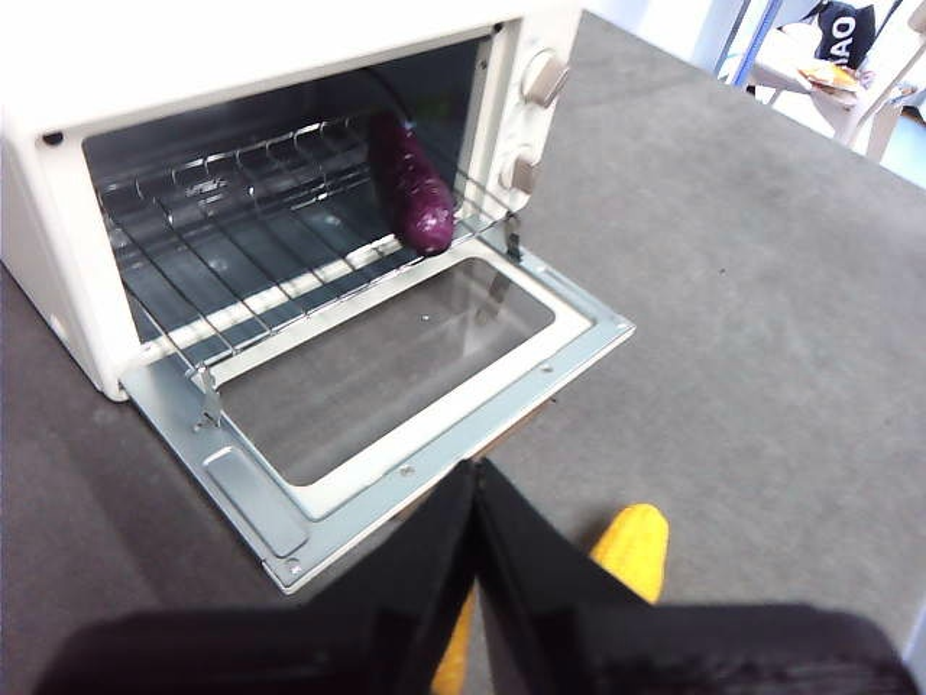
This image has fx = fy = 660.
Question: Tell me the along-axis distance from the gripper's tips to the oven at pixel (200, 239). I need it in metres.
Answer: 0.375 m.

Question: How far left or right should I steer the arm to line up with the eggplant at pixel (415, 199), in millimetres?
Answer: 37 mm left.

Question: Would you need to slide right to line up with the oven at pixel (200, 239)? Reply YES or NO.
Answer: NO.

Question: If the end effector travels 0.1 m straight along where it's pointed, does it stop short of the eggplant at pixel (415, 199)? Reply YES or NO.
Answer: YES.

